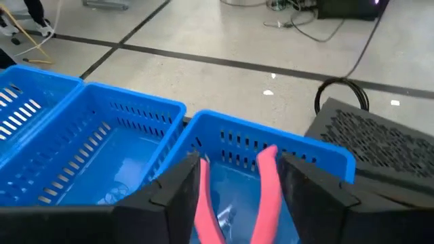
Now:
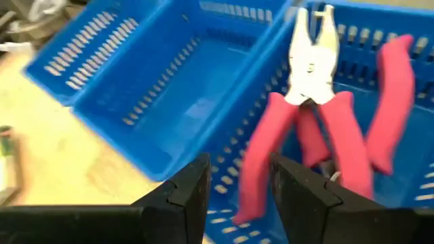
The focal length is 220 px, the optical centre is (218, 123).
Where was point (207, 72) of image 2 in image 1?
[117, 161]
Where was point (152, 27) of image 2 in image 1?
[54, 125]
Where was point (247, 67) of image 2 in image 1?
[144, 176]
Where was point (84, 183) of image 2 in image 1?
out of view
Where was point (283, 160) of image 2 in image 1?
on the gripper
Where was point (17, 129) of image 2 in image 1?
out of view
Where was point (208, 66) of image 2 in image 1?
[118, 154]
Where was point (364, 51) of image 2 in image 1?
[243, 148]
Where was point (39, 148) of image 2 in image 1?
out of view
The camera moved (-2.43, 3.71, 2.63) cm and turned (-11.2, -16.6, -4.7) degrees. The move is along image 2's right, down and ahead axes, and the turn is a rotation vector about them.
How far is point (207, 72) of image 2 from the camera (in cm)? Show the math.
Same point in image 1: (117, 161)
Lens distortion: small
With the camera's turn undone = (117, 161) rotated by (11.2, 16.6, 4.7) degrees = (187, 111)
Disparity in y = 111 − 72 = 39 px
Pixels from centre = 111 − 123 = -12 px
Depth = (focal length × move down − pixels from centre × move ahead) / disparity = (220 × 3.71 − (-12) × 2.63) / 39 = (816.2 − (-31.56)) / 39 = 847.76 / 39 = 21.7 cm
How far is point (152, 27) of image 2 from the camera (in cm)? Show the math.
Same point in image 1: (54, 125)
Lens distortion: small
With the camera's turn undone = (54, 125) rotated by (11.2, 16.6, 4.7) degrees = (137, 75)
Disparity in y = 75 − 27 = 48 px
Pixels from centre = 75 − 123 = -48 px
Depth = (focal length × move down − pixels from centre × move ahead) / disparity = (220 × 3.71 − (-48) × 2.63) / 48 = (816.2 − (-126.24)) / 48 = 942.44 / 48 = 19.6 cm
